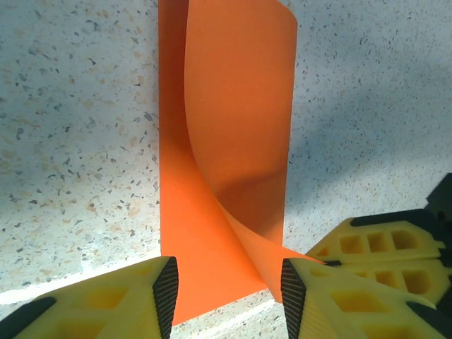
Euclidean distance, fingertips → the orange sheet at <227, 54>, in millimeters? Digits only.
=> 121
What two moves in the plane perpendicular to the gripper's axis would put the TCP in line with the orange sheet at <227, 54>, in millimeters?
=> 3 left and 60 up
